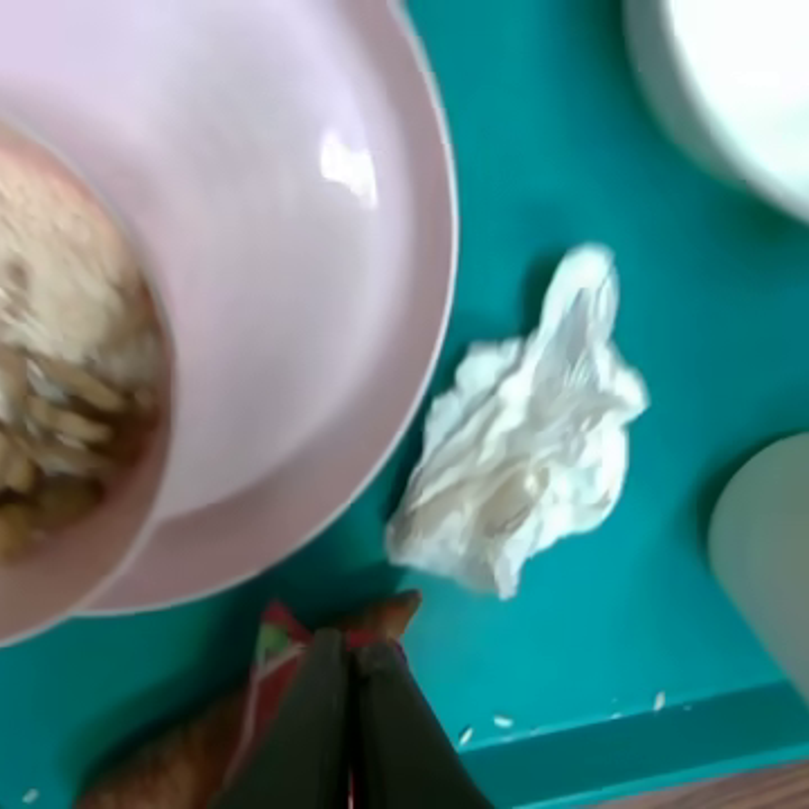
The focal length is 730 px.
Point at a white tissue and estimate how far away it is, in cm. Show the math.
Pixel: (517, 479)
Edge pixels: (476, 588), (597, 247)
Size in the image = sqrt((597 - 476)^2 + (588 - 247)^2) = 362 px
Actual size ≈ 9.0 cm
Depth = focal length * actual size / size in the image = 730 * 9.0 / 362 = 18.1 cm
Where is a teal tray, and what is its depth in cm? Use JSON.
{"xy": [792, 333], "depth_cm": 19.7}
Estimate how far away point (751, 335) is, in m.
0.197
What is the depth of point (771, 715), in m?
0.222
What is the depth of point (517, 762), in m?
0.225
